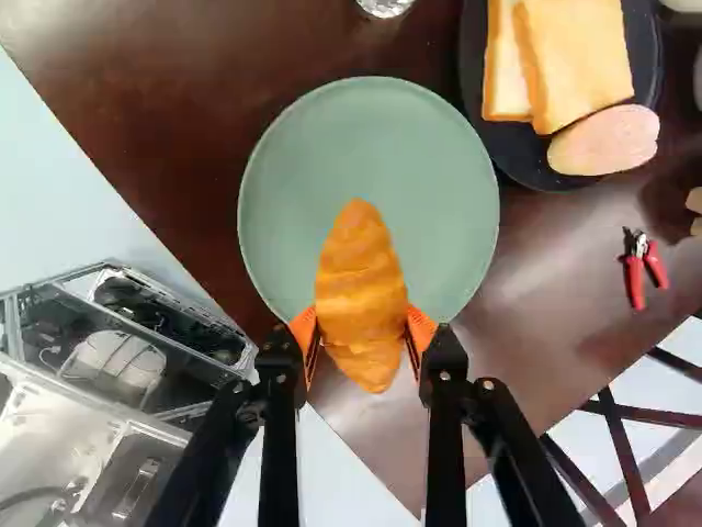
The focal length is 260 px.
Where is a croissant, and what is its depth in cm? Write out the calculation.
Location: (362, 291)
Edges: (349, 378), (374, 206)
Size in pixels = sqrt((374 - 349)^2 + (378 - 206)^2) = 174 px
True size ≈ 11.6 cm
Depth = focal length * true size / size in pixels = 260 * 11.6 / 174 = 17.3 cm
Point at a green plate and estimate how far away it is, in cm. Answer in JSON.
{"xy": [428, 165], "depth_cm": 26.2}
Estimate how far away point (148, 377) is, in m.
0.588
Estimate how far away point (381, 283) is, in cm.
16.0
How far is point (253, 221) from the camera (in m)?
0.236
